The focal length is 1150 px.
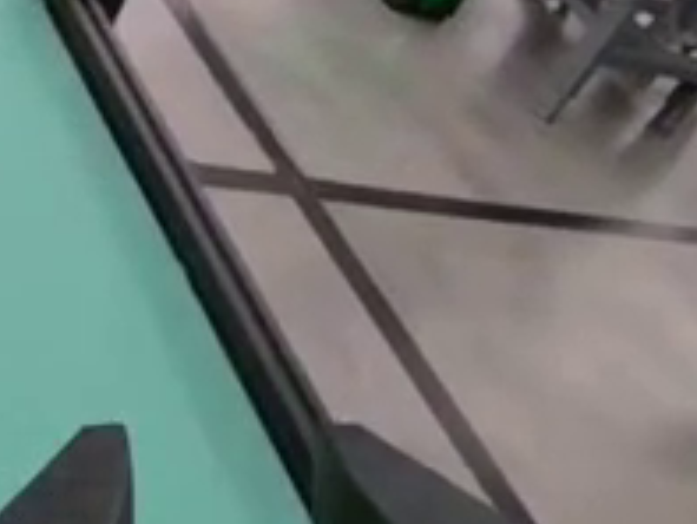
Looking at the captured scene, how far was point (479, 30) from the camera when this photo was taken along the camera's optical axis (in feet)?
13.047

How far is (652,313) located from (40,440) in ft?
8.991

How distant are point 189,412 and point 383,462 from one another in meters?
0.358

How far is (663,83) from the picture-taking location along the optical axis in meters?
4.346

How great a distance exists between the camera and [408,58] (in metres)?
3.487

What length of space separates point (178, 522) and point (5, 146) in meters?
0.210

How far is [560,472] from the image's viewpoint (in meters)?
2.273

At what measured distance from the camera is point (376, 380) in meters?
2.182

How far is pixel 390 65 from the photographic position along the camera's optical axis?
3380 millimetres

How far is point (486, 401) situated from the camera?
7.628 ft

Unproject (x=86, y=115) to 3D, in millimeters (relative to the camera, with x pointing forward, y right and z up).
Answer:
(572, -133, 75)

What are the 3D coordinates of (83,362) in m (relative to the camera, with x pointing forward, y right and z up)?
(0.436, -0.103, -0.039)

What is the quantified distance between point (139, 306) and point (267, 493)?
99 millimetres

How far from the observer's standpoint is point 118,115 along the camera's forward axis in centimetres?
57.7

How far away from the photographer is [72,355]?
17.15 inches

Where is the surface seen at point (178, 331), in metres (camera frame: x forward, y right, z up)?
(0.482, -0.072, -0.029)

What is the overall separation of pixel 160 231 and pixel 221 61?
2.399 m
